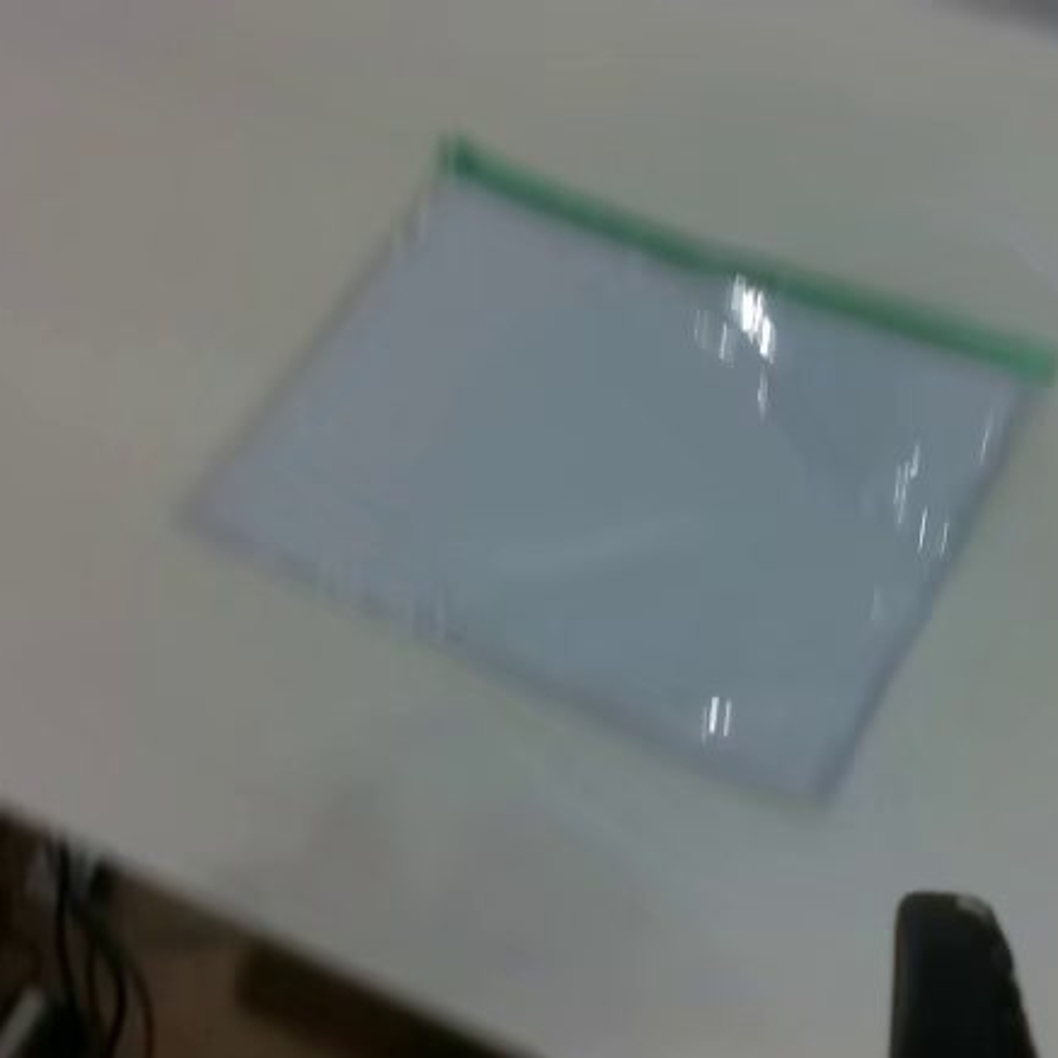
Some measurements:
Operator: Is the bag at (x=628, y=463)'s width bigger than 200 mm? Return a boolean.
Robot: True
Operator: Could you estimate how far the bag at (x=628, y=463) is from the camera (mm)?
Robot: 651 mm
